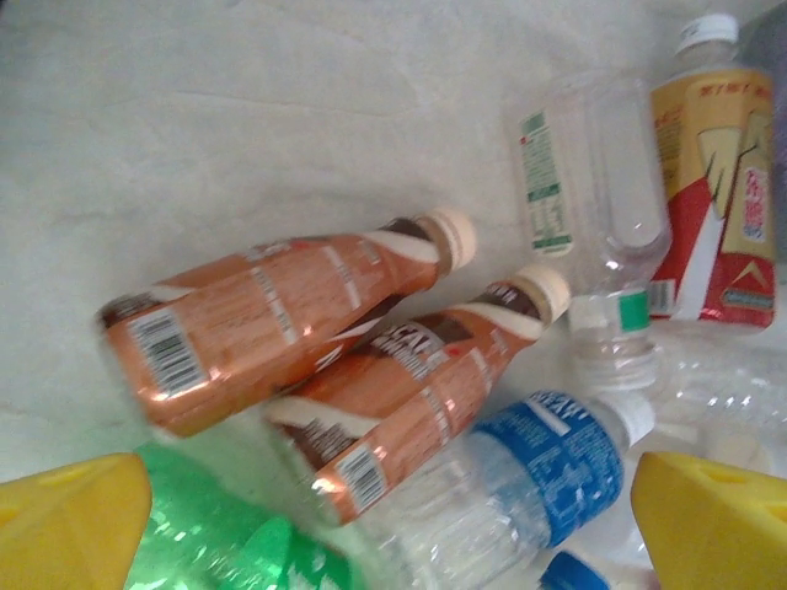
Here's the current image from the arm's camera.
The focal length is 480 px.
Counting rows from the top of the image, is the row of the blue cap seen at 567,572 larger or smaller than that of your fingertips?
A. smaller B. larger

B

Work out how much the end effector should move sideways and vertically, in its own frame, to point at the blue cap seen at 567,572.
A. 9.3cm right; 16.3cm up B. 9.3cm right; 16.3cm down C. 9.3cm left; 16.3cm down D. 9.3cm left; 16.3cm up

B

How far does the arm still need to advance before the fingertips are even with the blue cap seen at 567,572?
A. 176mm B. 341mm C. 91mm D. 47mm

C

